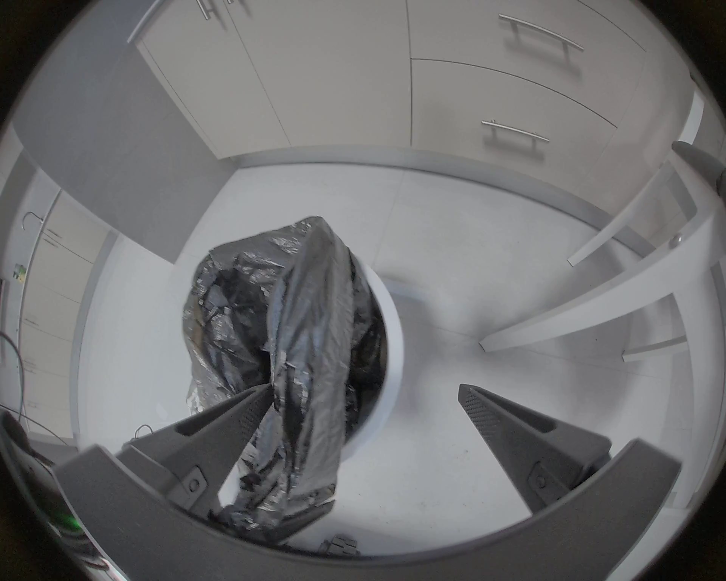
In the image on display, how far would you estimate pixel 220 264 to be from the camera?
0.18 metres

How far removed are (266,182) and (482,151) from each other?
0.73m

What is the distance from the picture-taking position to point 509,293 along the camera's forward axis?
0.38m

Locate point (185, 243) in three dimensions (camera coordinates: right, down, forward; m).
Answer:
(-0.736, -0.195, 0.622)

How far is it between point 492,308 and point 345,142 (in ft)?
1.89

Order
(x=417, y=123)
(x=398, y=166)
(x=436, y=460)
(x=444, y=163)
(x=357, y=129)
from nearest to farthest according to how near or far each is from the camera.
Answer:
(x=436, y=460) < (x=417, y=123) < (x=357, y=129) < (x=444, y=163) < (x=398, y=166)

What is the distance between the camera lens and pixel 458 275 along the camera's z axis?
41.5 centimetres

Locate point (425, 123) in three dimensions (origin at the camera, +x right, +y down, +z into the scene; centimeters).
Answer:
(14.5, -38.7, 35.9)

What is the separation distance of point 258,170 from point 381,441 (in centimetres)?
102.1

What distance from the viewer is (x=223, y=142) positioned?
53.6cm

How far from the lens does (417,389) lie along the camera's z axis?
1.148 feet

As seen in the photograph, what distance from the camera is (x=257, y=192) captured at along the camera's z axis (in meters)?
0.64

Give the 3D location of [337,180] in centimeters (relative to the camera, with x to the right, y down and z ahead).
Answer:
(-8.4, -35.7, 58.3)

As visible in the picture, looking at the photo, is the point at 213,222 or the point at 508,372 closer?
the point at 508,372

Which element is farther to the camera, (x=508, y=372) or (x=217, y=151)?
(x=217, y=151)

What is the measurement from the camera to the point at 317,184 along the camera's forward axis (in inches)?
23.38

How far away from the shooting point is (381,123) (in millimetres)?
393

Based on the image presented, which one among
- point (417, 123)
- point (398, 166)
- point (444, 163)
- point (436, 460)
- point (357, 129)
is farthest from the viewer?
point (398, 166)

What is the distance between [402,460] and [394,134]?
28.91 inches

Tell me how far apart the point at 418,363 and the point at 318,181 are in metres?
0.62

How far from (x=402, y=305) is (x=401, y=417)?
0.23 metres

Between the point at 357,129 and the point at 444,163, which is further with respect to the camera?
the point at 444,163

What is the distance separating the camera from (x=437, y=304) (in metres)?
0.40
